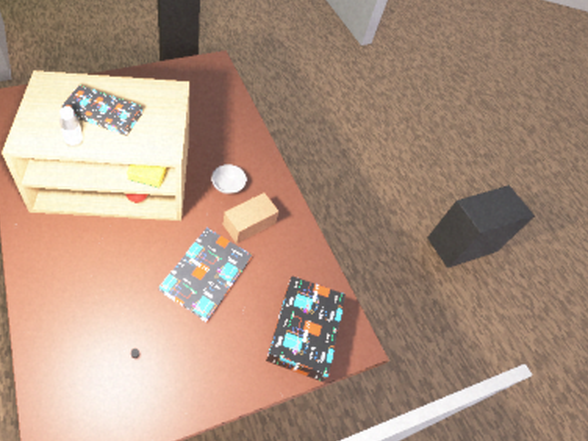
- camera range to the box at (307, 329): 1.32 meters
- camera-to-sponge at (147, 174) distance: 1.32 meters
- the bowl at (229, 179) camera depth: 1.59 meters
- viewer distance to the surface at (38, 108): 1.26 meters
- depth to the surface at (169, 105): 1.35 meters
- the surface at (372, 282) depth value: 2.37 meters
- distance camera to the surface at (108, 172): 1.35 meters
